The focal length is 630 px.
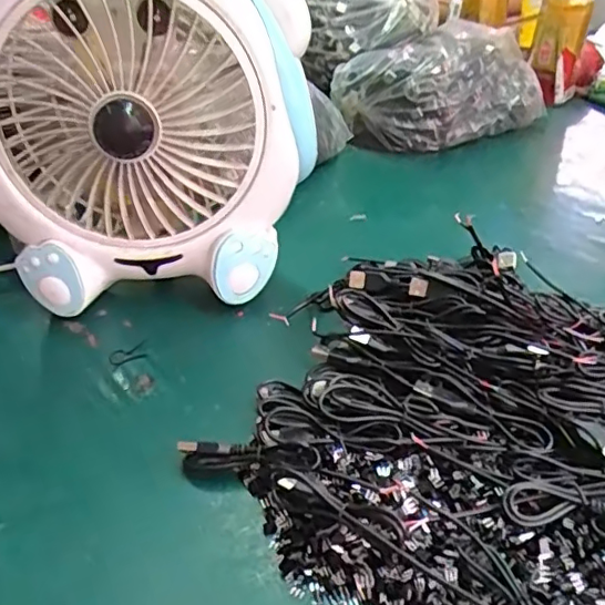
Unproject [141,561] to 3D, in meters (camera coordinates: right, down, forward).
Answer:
(-0.081, 0.131, 0.320)

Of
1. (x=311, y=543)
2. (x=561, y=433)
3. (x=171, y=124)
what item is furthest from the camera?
(x=171, y=124)

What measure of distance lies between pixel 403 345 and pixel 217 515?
0.153m

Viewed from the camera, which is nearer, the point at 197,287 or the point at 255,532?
the point at 255,532

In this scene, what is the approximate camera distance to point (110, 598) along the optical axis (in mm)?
304

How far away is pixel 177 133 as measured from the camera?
436 mm

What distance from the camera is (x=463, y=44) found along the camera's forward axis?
731mm

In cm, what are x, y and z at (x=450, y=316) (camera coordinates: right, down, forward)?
(9.6, 0.9, 41.0)

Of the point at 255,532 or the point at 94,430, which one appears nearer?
the point at 255,532

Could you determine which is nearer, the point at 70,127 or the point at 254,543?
the point at 254,543

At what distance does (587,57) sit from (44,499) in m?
0.904

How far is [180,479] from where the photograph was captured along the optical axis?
14.24 inches

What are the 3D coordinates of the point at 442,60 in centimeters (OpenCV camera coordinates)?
(15.5, -26.8, 70.1)

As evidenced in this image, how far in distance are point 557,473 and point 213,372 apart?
0.741ft

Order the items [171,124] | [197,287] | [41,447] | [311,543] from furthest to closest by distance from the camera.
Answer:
[197,287], [171,124], [41,447], [311,543]

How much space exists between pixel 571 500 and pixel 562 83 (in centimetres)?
69.2

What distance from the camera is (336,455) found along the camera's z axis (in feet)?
1.147

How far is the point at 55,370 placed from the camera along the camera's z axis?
17.92 inches

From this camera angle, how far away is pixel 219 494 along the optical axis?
351 millimetres

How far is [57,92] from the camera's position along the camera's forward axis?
456mm

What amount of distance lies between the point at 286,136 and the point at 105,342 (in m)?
0.202

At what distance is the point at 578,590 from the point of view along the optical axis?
0.958 ft

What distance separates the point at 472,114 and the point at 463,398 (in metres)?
0.461
